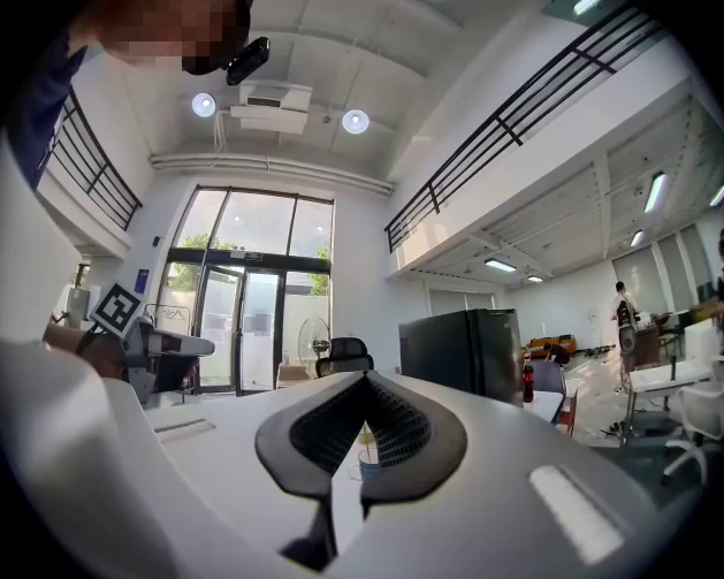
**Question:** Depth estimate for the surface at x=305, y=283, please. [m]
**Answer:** About 3.381 meters.

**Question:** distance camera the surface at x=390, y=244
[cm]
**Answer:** About 386.2 centimeters.

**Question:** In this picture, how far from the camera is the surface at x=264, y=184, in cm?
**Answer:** It's about 345.8 centimeters away.

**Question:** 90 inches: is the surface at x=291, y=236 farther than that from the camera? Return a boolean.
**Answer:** true

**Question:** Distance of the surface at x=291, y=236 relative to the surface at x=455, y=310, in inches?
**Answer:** 173.8 inches or so.

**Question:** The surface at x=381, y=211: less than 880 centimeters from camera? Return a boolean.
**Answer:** true

